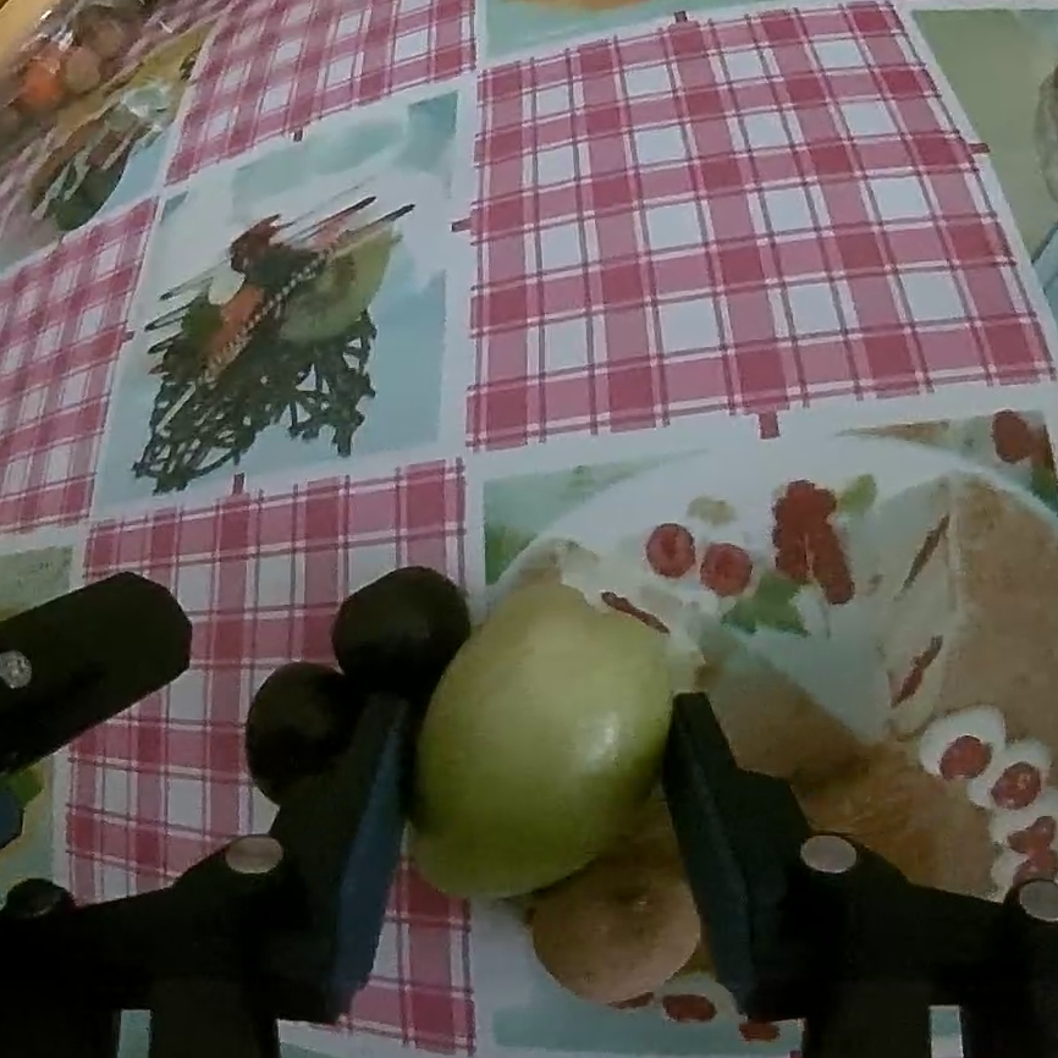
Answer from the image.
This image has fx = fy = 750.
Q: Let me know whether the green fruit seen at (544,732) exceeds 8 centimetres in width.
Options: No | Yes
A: No
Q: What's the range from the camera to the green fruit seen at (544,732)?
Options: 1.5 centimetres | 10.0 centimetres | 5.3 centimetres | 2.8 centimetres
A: 10.0 centimetres
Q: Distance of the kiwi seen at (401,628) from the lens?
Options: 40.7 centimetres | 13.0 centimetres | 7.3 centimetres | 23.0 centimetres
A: 13.0 centimetres
